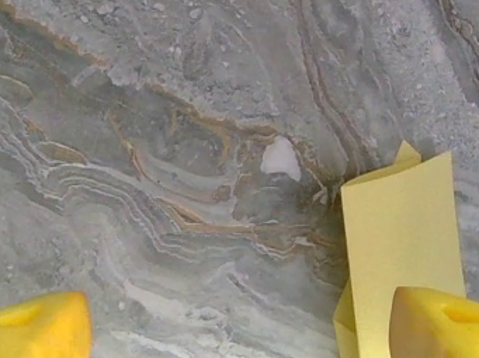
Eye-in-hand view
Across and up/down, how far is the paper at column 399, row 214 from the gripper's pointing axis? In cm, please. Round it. In gripper coordinates, pointing the fingers straight at the paper at column 399, row 214 calls for a shift of 8 cm to the right and 8 cm down.
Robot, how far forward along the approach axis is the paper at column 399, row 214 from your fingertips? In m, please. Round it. Projected onto the approach axis, the distance from the fingertips to the paper at column 399, row 214 comes to 0.14 m.
